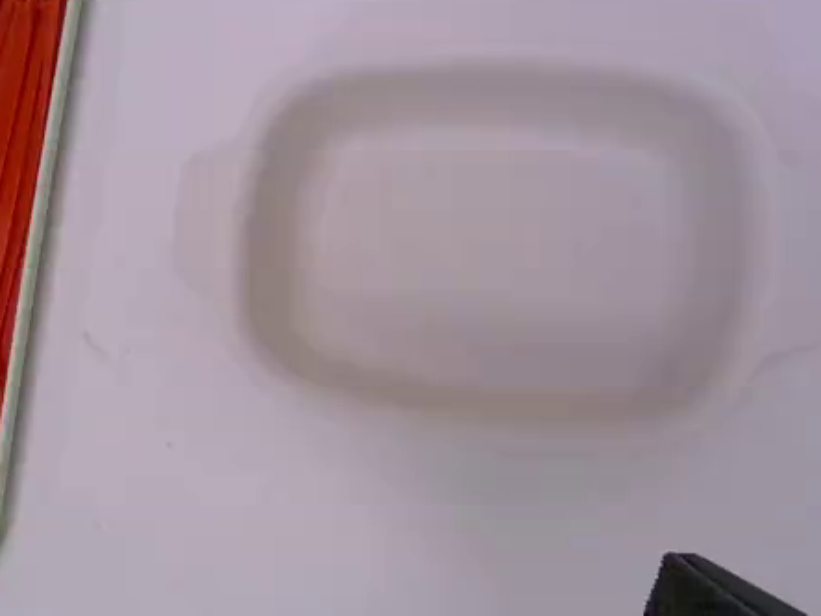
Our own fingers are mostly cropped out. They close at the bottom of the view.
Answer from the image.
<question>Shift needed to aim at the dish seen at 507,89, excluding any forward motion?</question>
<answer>3.1 inches right and 1.4 inches up</answer>
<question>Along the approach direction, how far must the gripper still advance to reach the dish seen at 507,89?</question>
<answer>9.0 inches</answer>
